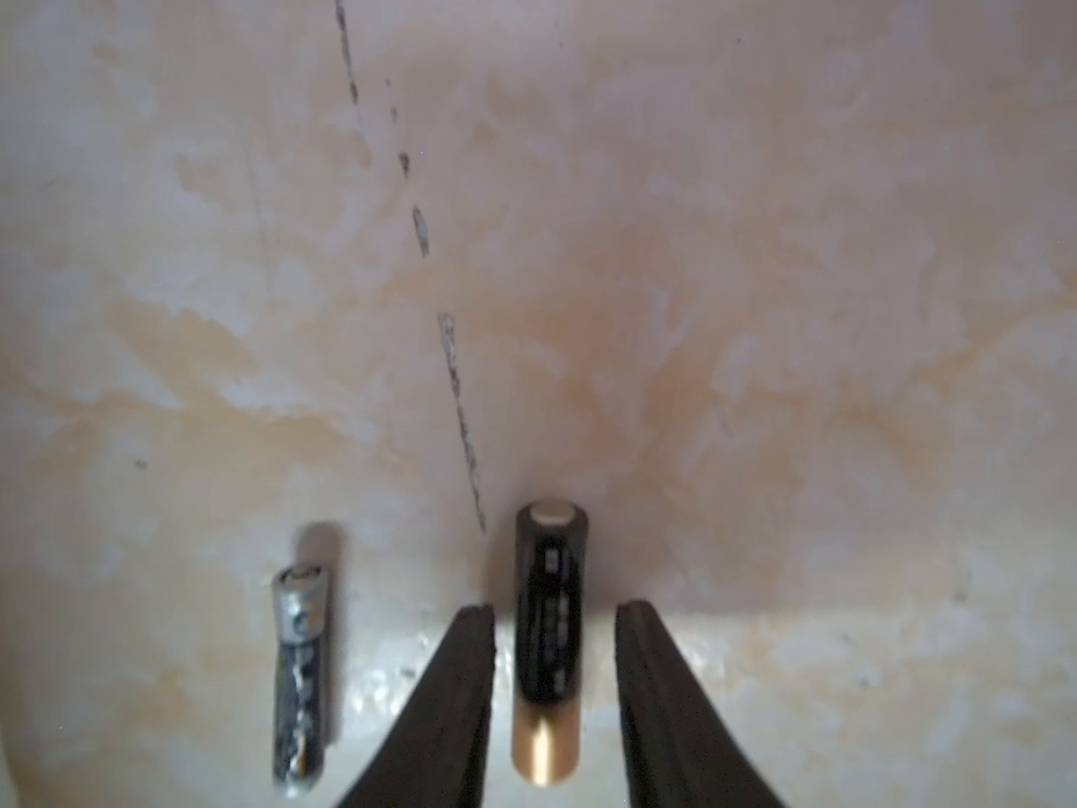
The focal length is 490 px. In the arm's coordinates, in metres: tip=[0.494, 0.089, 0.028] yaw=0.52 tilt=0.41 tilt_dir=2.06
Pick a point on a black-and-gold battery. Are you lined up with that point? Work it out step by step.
Black-and-gold battery: pixel (552, 522)
Spot straight below the gripper: (552, 645)
Error right in the picture ≈ 0.000 m
Error up in the picture ≈ 0.024 m
Picture right, in the arm's axes = (cos(yaw), sin(yaw)) = (cos(0.52), sin(0.52)) = (0.868, 0.497)
Picture up, in the arm's axes = (-sin(yaw), cos(yaw)) = (-0.497, 0.868)
Move = error right * picture right + error up * picture up = 0.000 * (0.868, 0.497) + 0.024 * (-0.497, 0.868) = (-0.012, 0.021) m
Goal = tip + move = (0.494, 0.089) + (-0.012, 0.021) = (0.482, 0.110) m
Length of the move = sqrt((-0.012)^2 + 0.021^2) = 0.024 m
Lined up (within 0.02 m)? 0.024 >= 0.02, so no
